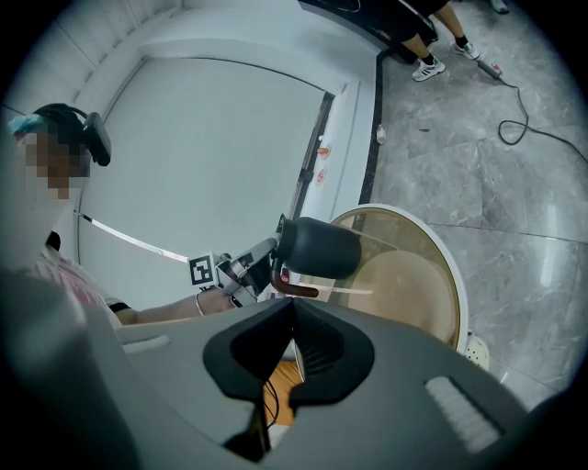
Input: Does the camera see pixel <297, 163> from a shorter distance than the reddish-brown handle seen at <292, 291>?
Output: No.
Input: Does the camera see pixel <380, 128> from a shorter distance than pixel <327, 120>?
Output: Yes.
Input: Does the camera see pixel <191, 278> from a shorter distance than pixel <201, 173>?
Output: Yes.
Input: Camera distance of pixel <395, 122>? Use mm. Use a full sentence.
Output: Relative to the camera, pixel <395, 122> sits at a depth of 730 millimetres.
Input: What's the camera's distance to pixel <220, 122>? Use mm. Use a full sentence.
Output: Relative to the camera, pixel <220, 122> sits at a depth of 782 millimetres.
Input: distance pixel <191, 278> and the reddish-brown handle seen at <292, 291>
Use mm. Use a full sentence.
Output: The straight-line distance between pixel <191, 278> and the reddish-brown handle seen at <292, 291> is 204 millimetres.
